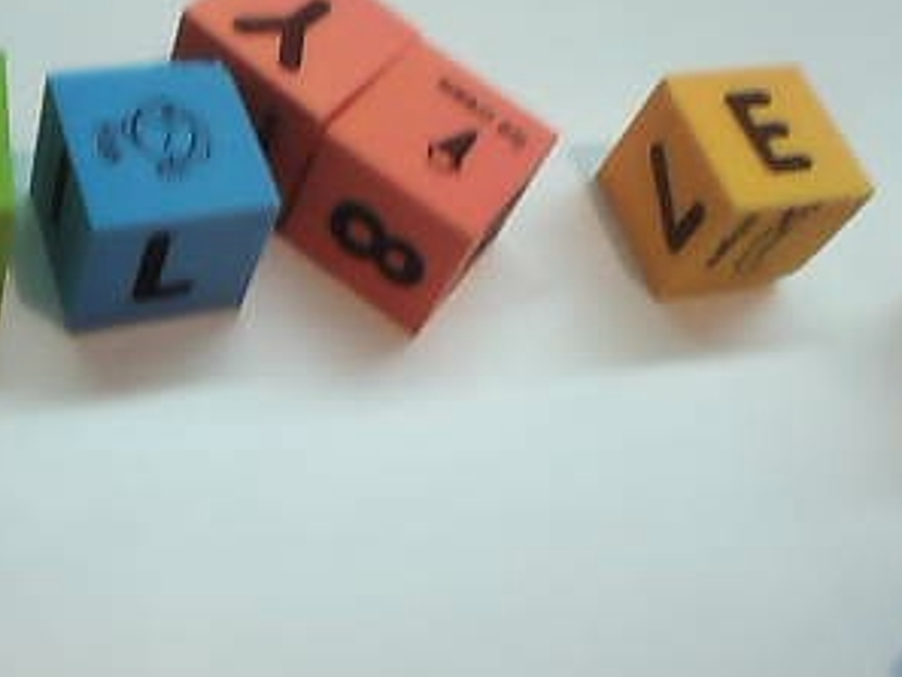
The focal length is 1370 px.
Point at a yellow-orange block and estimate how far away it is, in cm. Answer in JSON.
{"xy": [733, 177], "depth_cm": 39.9}
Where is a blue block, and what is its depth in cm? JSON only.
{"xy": [153, 192], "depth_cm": 34.6}
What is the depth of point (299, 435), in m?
0.374
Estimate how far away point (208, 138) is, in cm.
36.0
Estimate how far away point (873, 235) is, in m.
0.471
